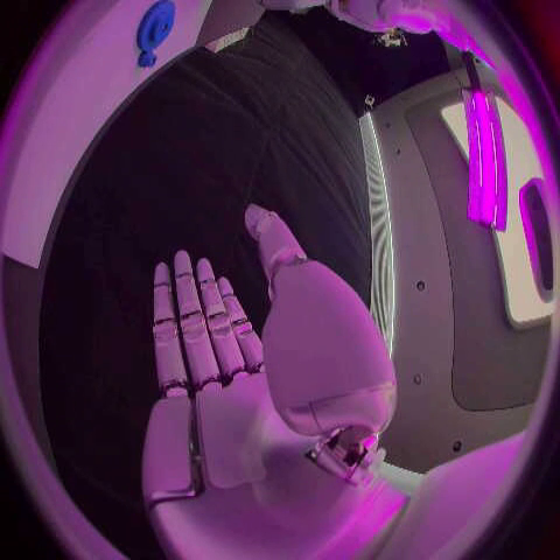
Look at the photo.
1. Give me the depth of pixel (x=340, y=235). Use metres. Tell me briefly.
Close to 1.041 meters.
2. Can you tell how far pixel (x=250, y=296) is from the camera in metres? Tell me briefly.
Roughly 0.616 meters from the viewpoint.
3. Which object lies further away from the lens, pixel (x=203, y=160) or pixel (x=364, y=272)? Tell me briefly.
Probably pixel (x=364, y=272).
